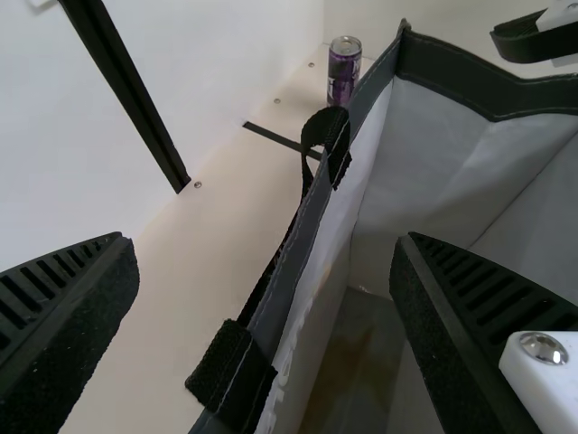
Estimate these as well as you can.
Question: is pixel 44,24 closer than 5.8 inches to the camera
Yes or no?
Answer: no

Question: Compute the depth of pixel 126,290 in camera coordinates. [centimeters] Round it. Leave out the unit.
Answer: 11

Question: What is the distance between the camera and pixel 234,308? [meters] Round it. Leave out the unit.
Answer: 0.53

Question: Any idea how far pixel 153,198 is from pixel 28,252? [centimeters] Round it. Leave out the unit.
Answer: 20

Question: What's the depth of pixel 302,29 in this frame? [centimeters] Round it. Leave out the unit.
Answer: 76

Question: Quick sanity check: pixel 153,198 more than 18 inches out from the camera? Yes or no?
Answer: yes

